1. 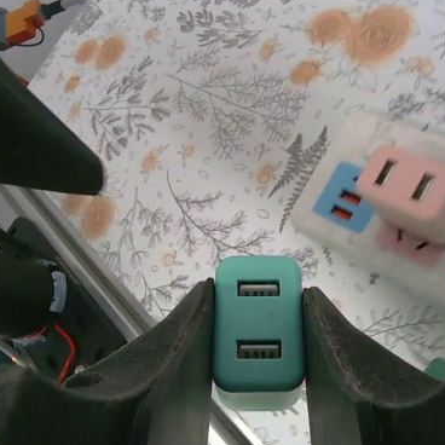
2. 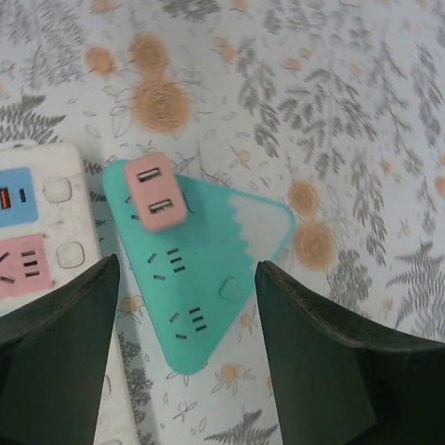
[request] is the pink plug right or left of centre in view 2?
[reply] left
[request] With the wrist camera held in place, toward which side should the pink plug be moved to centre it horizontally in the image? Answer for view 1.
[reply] left
